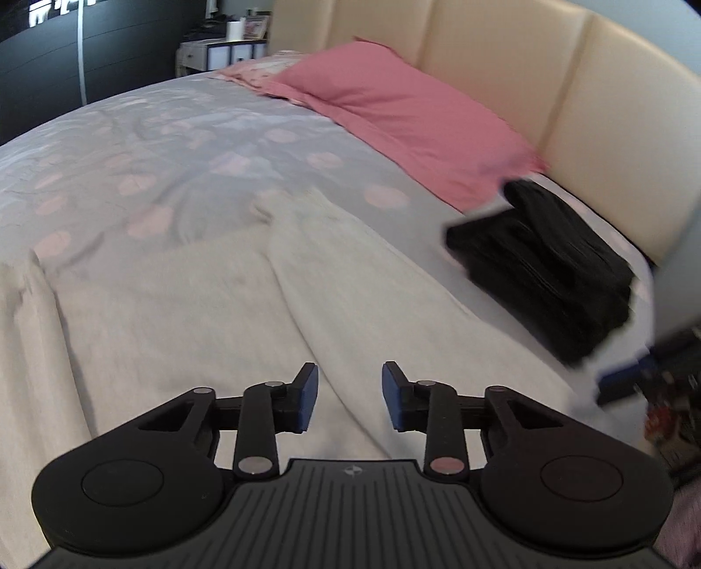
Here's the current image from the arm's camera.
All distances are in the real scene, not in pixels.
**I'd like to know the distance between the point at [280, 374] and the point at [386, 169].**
44.0 centimeters

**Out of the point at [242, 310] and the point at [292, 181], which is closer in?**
the point at [242, 310]

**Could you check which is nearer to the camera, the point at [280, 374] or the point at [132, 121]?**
the point at [280, 374]

